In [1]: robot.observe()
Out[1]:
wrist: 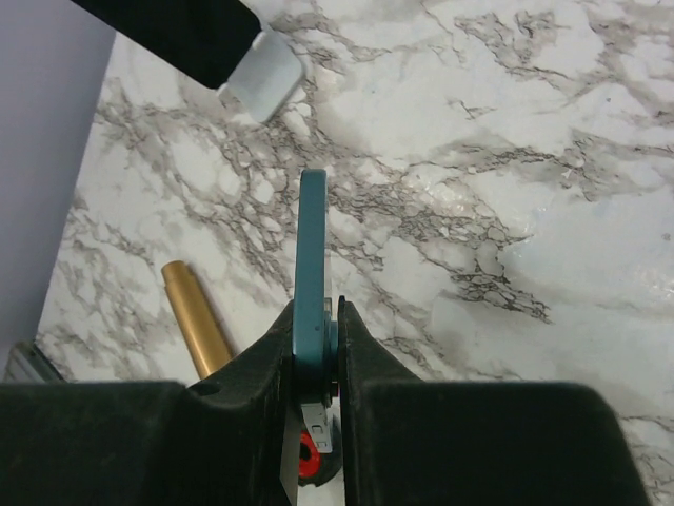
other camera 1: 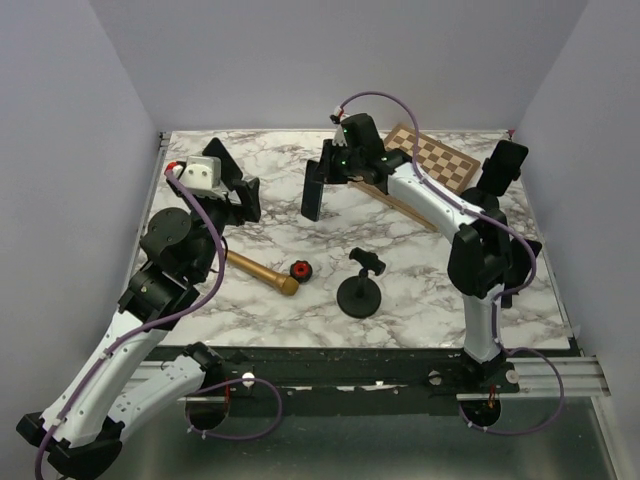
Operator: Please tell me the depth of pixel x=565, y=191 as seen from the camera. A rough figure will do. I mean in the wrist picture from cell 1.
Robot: 0.26 meters
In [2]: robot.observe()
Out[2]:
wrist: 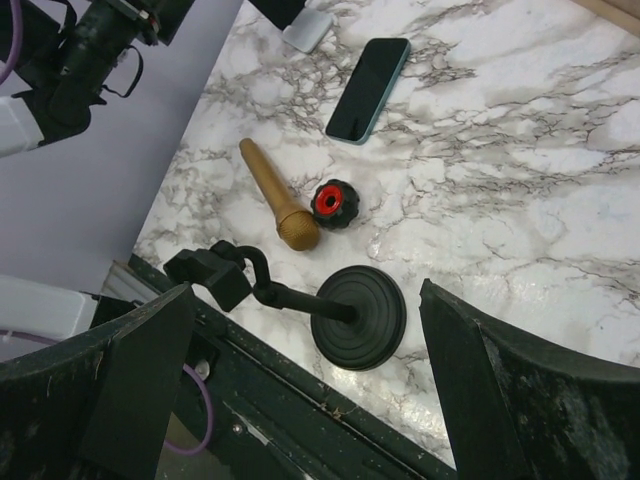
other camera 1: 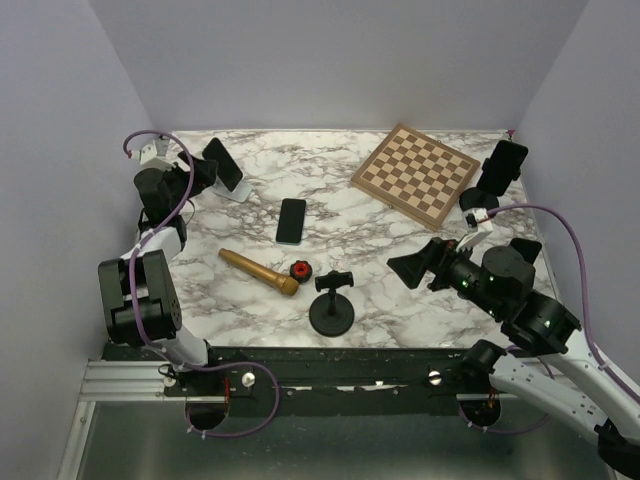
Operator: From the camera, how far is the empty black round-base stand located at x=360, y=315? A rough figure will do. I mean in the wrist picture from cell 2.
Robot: 0.41 meters
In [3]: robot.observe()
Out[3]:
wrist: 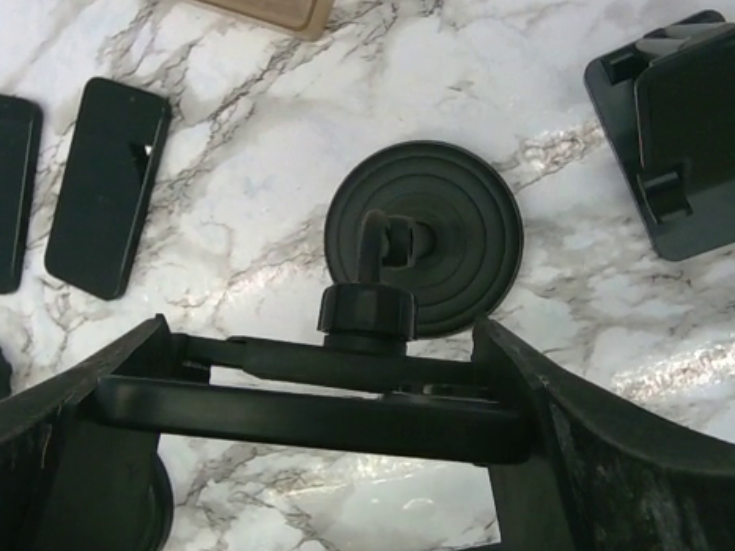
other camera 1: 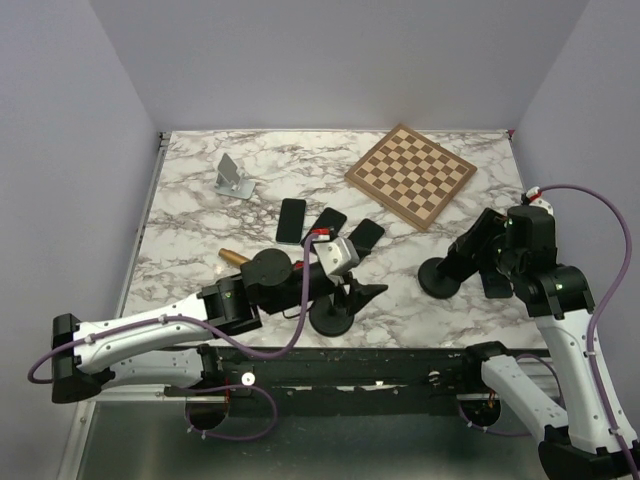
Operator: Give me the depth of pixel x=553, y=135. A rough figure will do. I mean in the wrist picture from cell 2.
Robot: 0.36 meters
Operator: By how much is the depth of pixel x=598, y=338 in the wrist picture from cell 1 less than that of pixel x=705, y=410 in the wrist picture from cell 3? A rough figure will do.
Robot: 0.07 meters
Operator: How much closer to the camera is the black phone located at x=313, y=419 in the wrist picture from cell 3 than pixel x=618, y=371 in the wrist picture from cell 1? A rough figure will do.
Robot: 0.16 meters
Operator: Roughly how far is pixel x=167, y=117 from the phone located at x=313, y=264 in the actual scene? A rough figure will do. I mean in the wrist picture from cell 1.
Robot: 0.41 meters
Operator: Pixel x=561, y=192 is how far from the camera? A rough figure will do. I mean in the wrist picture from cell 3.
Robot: 0.34 meters
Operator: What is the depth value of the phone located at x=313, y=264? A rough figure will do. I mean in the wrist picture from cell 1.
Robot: 0.11 meters
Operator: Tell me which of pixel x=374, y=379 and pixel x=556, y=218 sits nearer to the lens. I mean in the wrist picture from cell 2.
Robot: pixel x=556, y=218
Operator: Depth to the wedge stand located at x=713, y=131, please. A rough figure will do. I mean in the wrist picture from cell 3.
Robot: 0.25 meters
